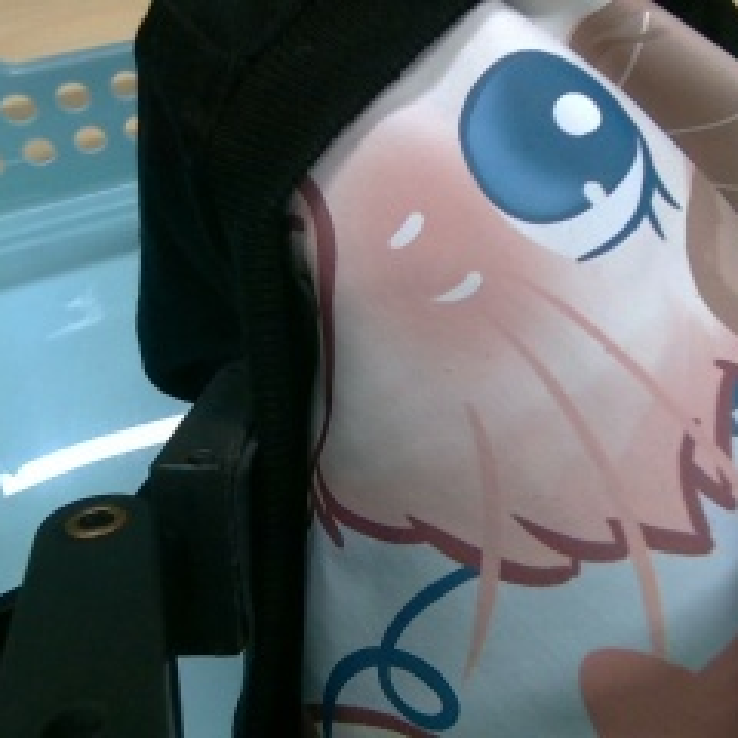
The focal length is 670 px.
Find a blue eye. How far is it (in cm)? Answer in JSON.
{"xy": [555, 149], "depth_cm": 6.2}
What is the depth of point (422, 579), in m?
0.06
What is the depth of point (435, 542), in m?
0.06
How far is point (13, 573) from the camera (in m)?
0.17
